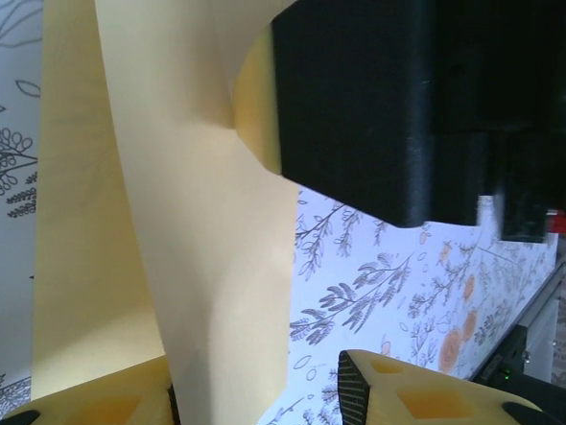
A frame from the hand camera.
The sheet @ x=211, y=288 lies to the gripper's left.
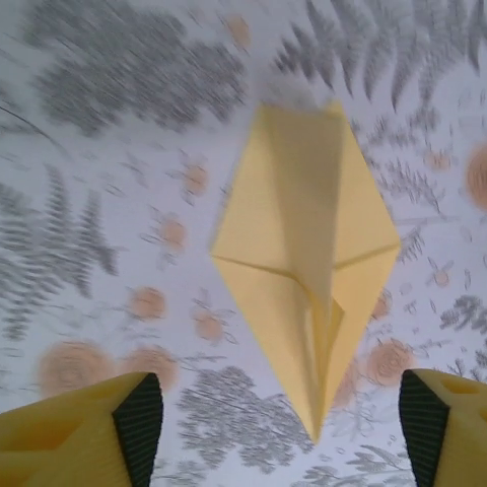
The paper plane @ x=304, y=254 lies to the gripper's right.
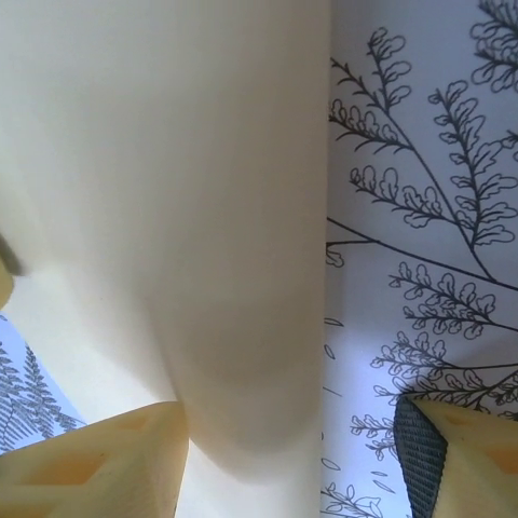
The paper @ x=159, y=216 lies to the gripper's left.
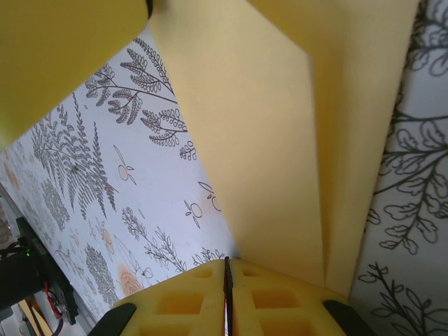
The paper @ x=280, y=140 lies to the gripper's right.
